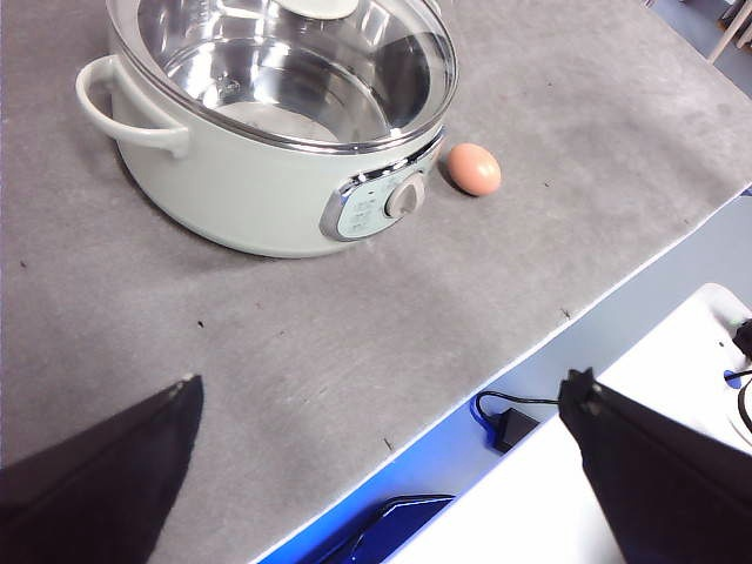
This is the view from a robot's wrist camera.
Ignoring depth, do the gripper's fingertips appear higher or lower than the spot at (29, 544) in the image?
Higher.

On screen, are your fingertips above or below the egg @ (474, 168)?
Below.

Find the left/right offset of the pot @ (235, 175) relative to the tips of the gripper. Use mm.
Left by 93 millimeters.

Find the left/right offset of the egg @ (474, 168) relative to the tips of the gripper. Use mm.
Right by 88 millimeters.

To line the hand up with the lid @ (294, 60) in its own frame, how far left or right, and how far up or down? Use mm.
Left by 80 millimeters / up by 90 millimeters.

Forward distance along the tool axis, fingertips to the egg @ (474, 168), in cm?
41.9 centimeters.

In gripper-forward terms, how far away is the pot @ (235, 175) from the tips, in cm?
22.1 centimeters.

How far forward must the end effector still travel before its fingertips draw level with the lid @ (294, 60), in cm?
39.7 centimeters.

